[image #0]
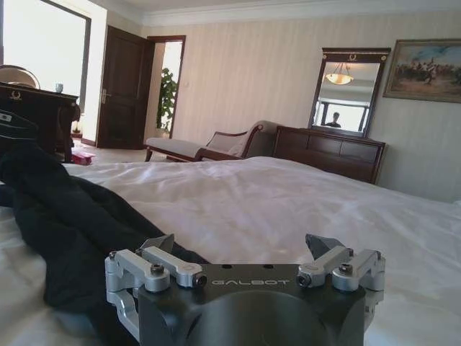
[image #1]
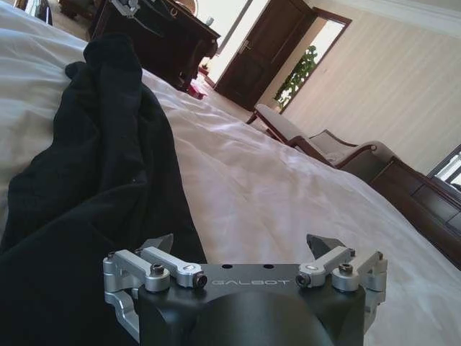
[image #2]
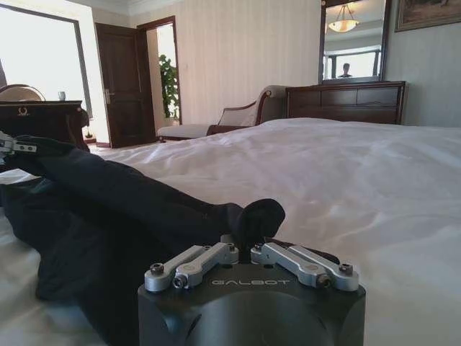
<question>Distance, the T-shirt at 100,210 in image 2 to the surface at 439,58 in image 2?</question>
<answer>3.47 meters</answer>
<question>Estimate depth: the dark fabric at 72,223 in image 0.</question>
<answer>0.35 meters</answer>
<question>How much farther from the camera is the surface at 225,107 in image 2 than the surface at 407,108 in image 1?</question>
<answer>0.93 meters</answer>
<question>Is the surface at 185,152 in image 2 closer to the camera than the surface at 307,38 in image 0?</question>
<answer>Yes</answer>
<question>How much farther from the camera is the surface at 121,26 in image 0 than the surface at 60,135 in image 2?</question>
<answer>1.57 meters</answer>
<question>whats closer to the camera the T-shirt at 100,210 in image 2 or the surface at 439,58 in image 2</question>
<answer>The T-shirt at 100,210 in image 2</answer>
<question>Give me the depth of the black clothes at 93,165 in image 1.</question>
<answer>0.26 meters</answer>
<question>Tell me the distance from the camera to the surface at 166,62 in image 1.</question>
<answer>3.43 meters</answer>
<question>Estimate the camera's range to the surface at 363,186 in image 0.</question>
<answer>1.28 meters</answer>
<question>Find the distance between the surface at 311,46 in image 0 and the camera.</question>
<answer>3.54 meters</answer>
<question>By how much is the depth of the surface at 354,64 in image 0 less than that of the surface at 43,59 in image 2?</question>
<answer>1.21 meters</answer>
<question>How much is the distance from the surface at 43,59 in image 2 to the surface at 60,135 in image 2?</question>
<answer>2.12 meters</answer>
